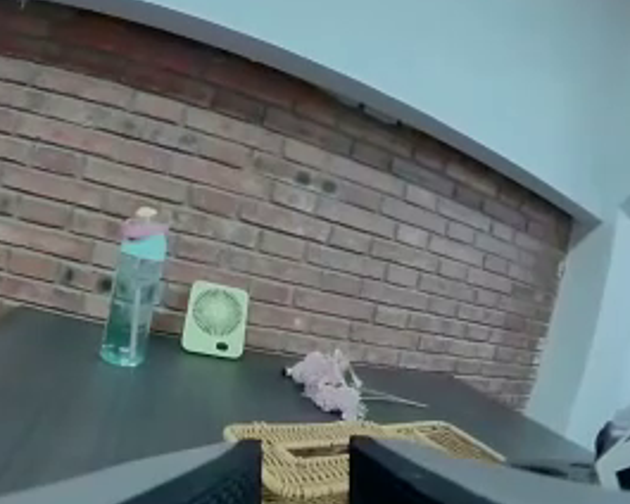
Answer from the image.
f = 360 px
More than 150 cm between the camera and pixel (198, 63)? Return a boolean.
False

nearer the camera? pixel (543, 227) or pixel (374, 479)
Pixel (374, 479).

How far off is pixel (353, 419) from whoever took this picture? Use centimetres.
Approximately 57.3 cm.

what's the real distance pixel (13, 122) to pixel (153, 362)
Use centimetres.
Approximately 62.8 cm.

Check: pixel (153, 362) nearer than 100 cm to camera? Return a boolean.
True

Kindly provide the distance between pixel (198, 63) and pixel (374, 479). Use centimetres.
Approximately 91.2 cm.

How far is pixel (13, 122) from where the picture was taken? Use centimetres.
Approximately 64.8 cm.

